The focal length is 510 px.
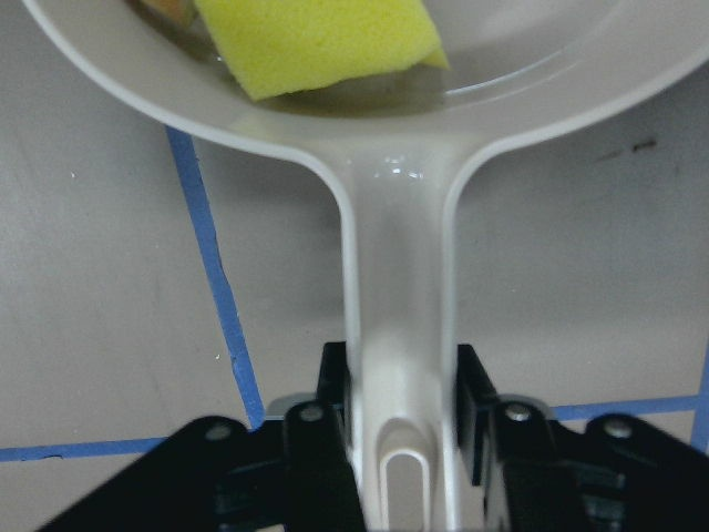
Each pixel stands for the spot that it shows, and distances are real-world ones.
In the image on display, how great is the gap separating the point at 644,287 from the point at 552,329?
1.78 inches

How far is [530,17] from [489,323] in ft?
0.432

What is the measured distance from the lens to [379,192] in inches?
5.90

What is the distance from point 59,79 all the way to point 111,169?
4.1 cm

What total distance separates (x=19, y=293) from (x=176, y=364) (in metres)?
0.082

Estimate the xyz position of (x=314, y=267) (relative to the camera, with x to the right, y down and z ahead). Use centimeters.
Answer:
(-2.1, 0.1, 23.9)

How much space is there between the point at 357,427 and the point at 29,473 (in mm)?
231

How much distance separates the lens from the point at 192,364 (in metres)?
0.257

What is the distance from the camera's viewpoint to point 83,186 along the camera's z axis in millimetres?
231

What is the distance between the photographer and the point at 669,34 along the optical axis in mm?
137

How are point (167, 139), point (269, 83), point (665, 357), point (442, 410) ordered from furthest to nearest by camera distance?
point (665, 357), point (167, 139), point (269, 83), point (442, 410)

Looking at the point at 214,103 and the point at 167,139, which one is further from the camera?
the point at 167,139

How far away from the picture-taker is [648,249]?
23.0 centimetres

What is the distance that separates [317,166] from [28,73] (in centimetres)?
16.1

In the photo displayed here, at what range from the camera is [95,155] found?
0.226m

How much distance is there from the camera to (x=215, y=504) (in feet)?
0.309

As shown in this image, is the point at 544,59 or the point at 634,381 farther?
the point at 634,381

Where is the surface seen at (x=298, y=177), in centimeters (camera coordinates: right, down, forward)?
(-2.7, -3.8, 22.6)

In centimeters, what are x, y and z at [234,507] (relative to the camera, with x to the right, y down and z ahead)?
(-2.4, 4.7, 10.0)

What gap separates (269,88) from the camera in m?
0.165

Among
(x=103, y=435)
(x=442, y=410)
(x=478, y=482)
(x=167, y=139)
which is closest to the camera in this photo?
(x=478, y=482)

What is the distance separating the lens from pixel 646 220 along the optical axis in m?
0.226
